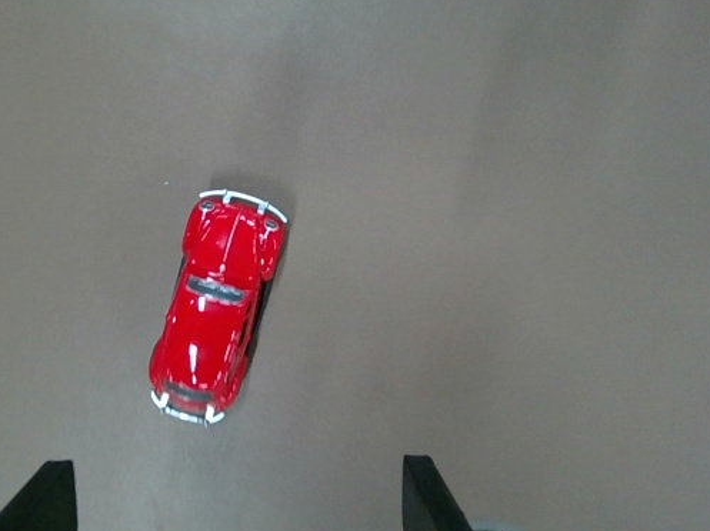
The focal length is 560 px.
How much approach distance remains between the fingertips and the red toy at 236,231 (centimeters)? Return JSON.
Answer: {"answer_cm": 10}
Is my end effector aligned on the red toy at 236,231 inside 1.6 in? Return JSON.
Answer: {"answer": false}
